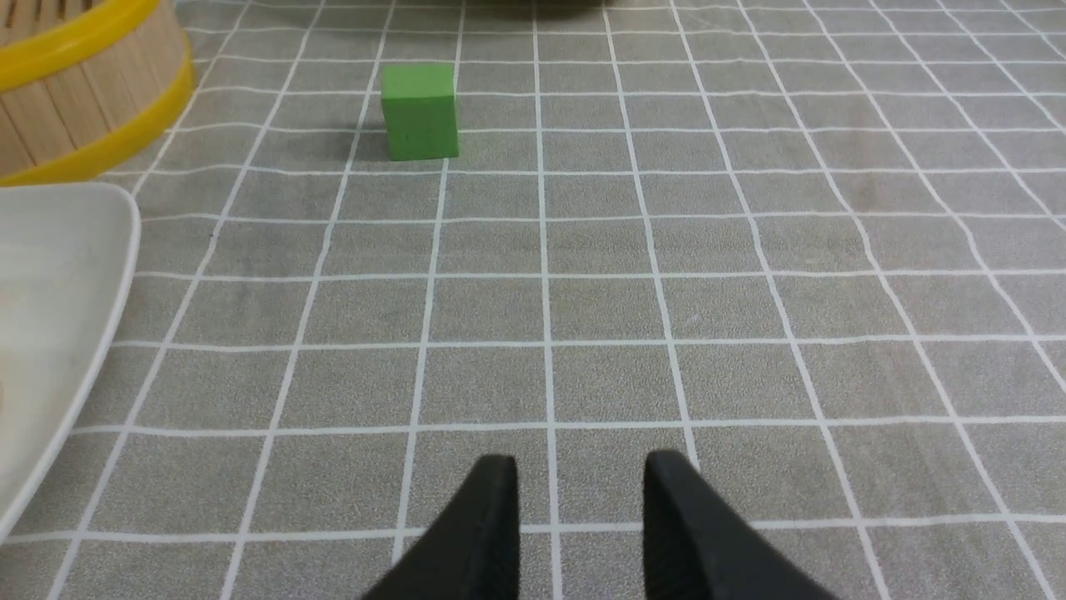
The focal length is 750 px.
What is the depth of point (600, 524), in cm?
23.5
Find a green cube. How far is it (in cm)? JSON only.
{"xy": [420, 111], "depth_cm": 37.3}
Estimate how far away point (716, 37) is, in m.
0.507
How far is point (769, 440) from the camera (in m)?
0.260
